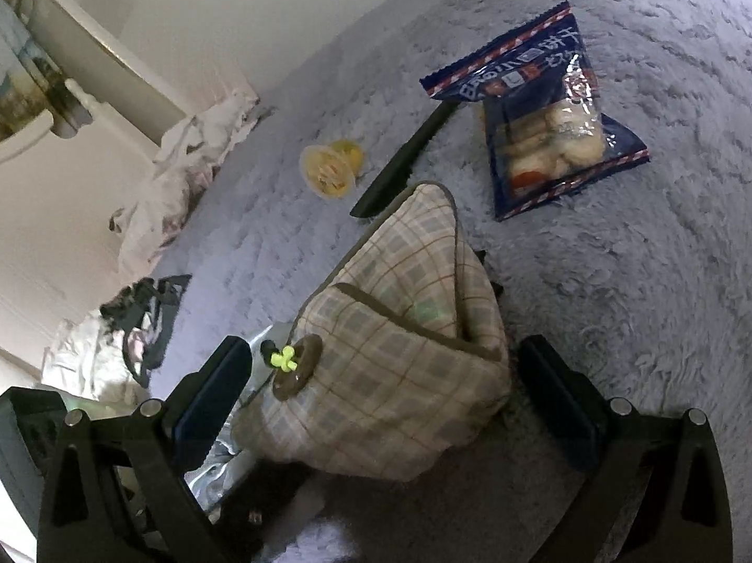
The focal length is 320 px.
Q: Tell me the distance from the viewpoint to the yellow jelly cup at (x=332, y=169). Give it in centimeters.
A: roughly 21.4 centimeters
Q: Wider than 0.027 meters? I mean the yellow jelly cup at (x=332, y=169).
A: yes
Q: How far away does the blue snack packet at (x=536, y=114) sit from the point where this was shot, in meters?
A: roughly 0.112 meters
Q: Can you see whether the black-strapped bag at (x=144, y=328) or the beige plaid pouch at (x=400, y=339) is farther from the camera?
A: the black-strapped bag
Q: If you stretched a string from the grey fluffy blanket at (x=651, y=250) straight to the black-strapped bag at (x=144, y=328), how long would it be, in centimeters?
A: roughly 60.2 centimeters
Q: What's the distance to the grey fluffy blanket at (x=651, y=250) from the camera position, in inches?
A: roughly 3.3 inches
